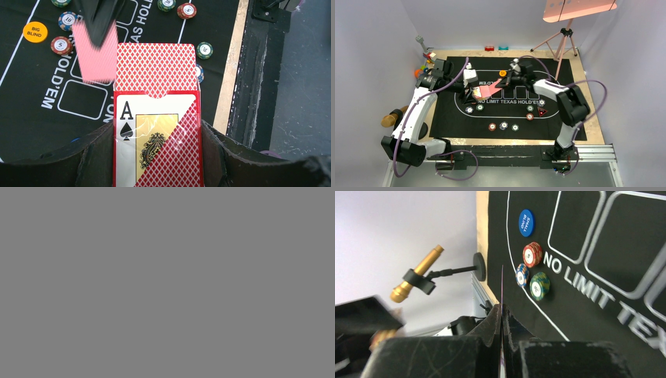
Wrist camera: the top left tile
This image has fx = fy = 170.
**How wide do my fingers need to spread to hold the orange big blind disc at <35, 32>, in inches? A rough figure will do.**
~2 inches

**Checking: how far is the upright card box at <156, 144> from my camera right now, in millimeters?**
~116 millimeters

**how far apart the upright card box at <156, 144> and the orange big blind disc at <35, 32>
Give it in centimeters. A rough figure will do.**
~43 centimeters

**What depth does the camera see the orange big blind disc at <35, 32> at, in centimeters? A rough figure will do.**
~37 centimeters

